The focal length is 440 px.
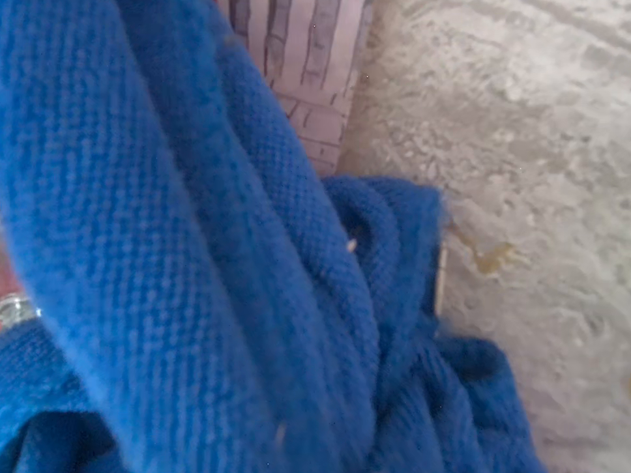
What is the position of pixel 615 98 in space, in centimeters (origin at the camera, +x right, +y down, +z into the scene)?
(6.7, -2.9, 9.4)

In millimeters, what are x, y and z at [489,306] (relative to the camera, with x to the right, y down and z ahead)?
(42, 15, 107)

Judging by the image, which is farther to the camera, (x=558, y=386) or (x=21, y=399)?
(x=558, y=386)

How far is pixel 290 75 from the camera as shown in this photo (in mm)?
95

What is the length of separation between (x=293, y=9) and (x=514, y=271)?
0.076 m

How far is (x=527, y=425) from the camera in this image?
3.68 inches

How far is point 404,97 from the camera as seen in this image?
9.8 cm

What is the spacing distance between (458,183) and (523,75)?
26 millimetres

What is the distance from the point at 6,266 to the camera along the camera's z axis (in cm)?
11.3

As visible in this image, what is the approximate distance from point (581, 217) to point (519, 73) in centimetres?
3.4

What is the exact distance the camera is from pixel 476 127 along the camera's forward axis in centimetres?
9.8

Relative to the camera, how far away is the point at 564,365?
0.357ft

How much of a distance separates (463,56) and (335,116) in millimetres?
31

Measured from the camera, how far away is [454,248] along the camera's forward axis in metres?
0.105

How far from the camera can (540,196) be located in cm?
10.0

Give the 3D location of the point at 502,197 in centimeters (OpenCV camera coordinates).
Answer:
(4.4, -0.9, 10.1)

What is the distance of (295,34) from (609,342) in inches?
3.88

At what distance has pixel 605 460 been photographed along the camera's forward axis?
0.113 meters
